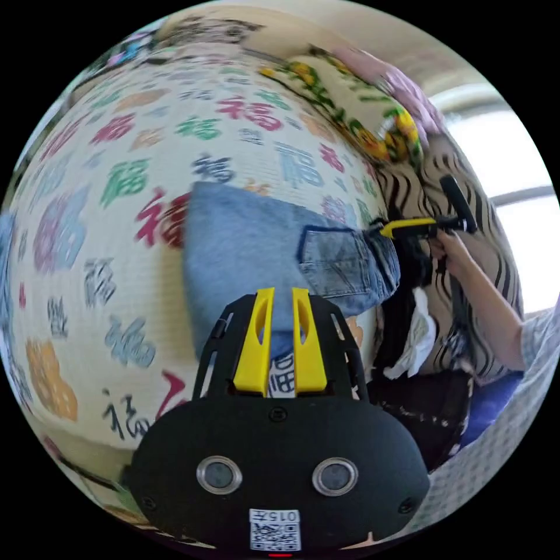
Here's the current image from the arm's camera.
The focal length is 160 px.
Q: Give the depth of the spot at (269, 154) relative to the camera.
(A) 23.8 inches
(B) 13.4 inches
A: B
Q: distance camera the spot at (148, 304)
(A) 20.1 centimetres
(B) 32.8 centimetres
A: A
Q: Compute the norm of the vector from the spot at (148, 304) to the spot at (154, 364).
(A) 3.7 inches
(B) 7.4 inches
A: A
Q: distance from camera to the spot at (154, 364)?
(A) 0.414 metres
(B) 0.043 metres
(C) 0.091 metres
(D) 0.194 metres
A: D
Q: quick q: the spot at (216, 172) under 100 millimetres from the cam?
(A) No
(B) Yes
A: A
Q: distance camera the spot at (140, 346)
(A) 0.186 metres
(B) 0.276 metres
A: A
